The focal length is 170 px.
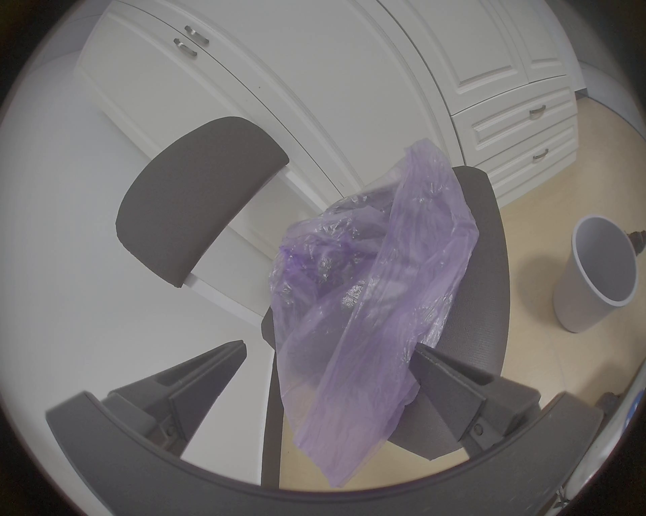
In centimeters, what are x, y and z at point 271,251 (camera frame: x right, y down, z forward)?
(-21.1, -3.1, 69.9)

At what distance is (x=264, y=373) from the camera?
669 millimetres

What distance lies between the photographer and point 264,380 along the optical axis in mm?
650

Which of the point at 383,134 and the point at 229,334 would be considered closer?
the point at 383,134

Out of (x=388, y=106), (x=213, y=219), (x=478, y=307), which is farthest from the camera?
(x=388, y=106)

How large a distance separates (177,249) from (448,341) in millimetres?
383

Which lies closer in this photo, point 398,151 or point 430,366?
point 430,366

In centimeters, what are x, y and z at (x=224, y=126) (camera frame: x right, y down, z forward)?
(-21.8, -29.2, 29.5)

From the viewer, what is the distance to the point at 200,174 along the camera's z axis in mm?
267

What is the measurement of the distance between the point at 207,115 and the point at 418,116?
0.569 metres

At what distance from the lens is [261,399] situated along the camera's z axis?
1.919ft

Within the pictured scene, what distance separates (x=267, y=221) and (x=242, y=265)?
1.254 feet

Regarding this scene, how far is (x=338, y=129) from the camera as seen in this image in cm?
38.7

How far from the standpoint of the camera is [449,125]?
34.1 centimetres

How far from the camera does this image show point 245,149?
1.055 ft

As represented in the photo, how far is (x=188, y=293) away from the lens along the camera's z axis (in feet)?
1.851

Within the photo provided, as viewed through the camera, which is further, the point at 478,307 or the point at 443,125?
the point at 443,125

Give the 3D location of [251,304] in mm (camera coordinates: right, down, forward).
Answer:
(-348, 221, 800)

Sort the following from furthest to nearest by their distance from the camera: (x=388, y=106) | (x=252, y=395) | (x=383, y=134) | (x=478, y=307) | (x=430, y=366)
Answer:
(x=252, y=395) > (x=383, y=134) > (x=388, y=106) > (x=478, y=307) > (x=430, y=366)

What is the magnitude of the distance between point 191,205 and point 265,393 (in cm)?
76.8

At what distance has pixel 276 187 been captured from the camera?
492 mm

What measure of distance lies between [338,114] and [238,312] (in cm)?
51.7

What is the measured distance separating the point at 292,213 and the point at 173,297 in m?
0.538
